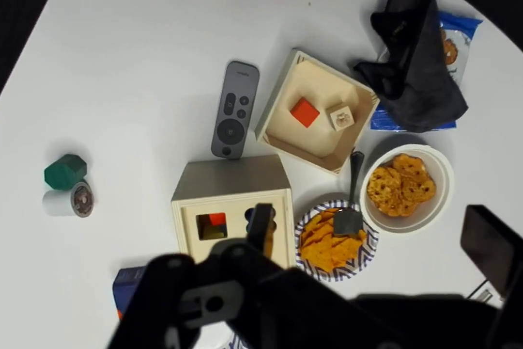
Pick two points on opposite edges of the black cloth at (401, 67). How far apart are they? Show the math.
True span ~ 11.7 cm
Edges: (363, 79), (444, 54)
Apparent span = sqrt((444 - 363)**2 + (79 - 54)**2) = 85 px
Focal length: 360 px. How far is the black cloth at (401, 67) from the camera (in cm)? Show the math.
Depth = focal length * true span / apparent span = 360 * 11.7 / 85 = 49.6 cm
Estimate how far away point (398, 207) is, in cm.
57.3
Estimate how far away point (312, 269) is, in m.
0.595
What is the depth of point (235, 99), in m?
0.512
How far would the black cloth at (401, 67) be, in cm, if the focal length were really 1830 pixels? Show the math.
Depth = focal length * true span / apparent span = 1830 * 11.7 / 85 = 251.9 cm
